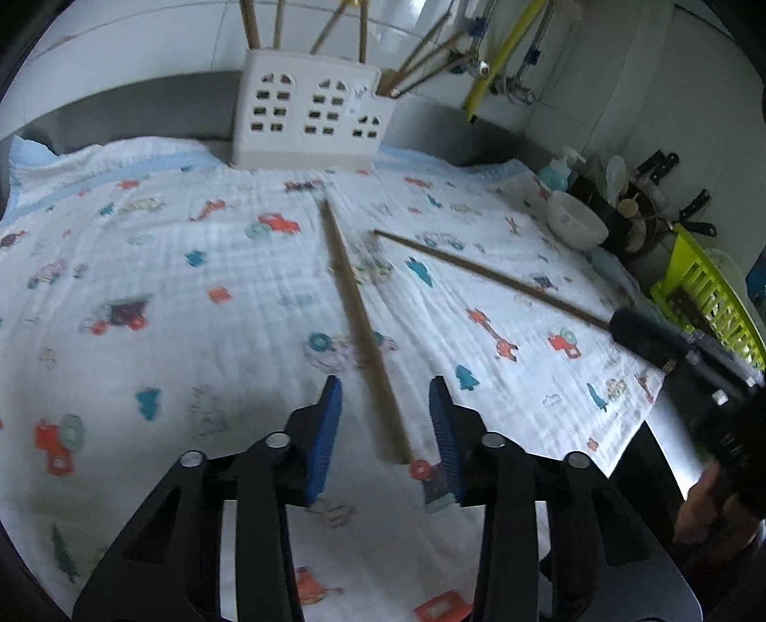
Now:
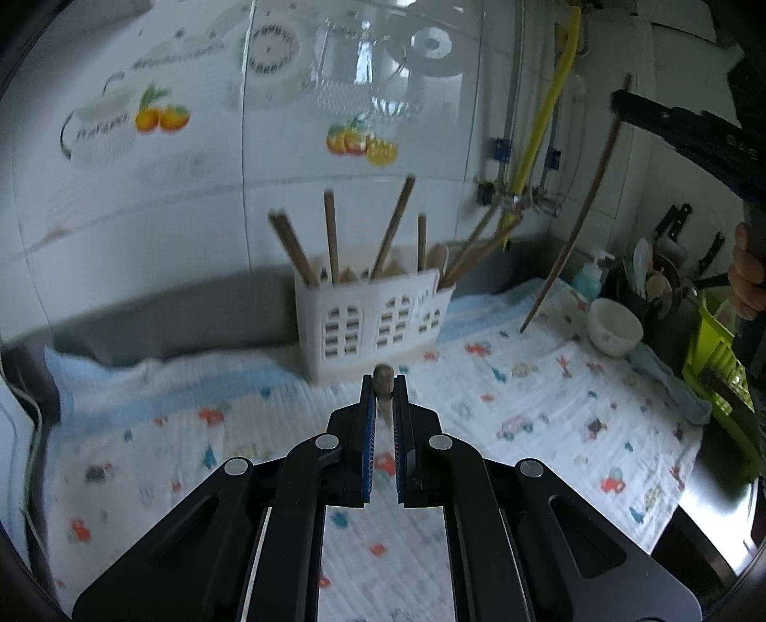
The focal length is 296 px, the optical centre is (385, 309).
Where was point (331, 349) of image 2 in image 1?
[257, 121]
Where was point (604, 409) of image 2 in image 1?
[556, 276]
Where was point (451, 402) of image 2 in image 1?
[371, 201]
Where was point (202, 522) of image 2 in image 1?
on the gripper
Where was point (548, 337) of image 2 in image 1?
[501, 203]
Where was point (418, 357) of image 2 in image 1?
[350, 169]
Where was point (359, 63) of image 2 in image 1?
out of view
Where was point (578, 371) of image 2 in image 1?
[529, 236]
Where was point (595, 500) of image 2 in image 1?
[541, 350]
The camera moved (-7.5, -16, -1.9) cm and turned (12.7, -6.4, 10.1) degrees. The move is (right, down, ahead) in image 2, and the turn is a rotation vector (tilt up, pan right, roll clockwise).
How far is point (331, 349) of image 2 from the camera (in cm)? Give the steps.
In image 1: (257, 121)
Lens distortion: too large to triangulate
Estimated depth ≈ 31.8 cm
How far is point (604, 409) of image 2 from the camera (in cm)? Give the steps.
In image 1: (556, 276)
Lens distortion: too large to triangulate
Estimated depth ≈ 32.8 cm
